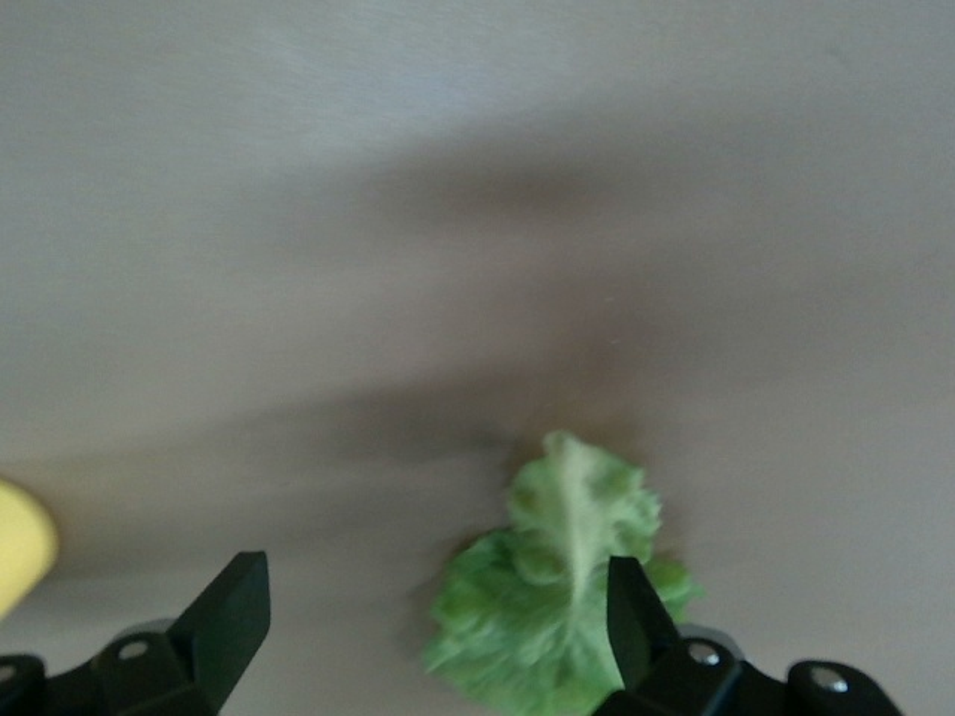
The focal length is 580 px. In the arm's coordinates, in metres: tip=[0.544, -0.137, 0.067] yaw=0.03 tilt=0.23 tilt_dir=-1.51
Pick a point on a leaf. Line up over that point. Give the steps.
Leaf: pixel (523, 642)
Where the gripper would land: (451, 442)
Gap right in the image ~ 0.029 m
Gap up in the image ~ -0.090 m
Image right, in the arm's axes = (cos(yaw), sin(yaw)) = (cos(0.03), sin(0.03)) = (1.000, 0.030)
Image up, in the arm's axes = (-sin(yaw), cos(yaw)) = (-0.030, 1.000)
Move = gap right * image right + gap up * image up = 0.029 * (1.000, 0.030) + (-0.090) * (-0.030, 1.000) = (0.032, -0.089) m
New position = tip + move = (0.544, -0.137) + (0.032, -0.089) = (0.576, -0.226) m
Length of the move = sqrt(0.032**2 + (-0.089)**2) = 0.095 m
Lined up before the move (within 0.02 m)? 0.095 >= 0.02, so no
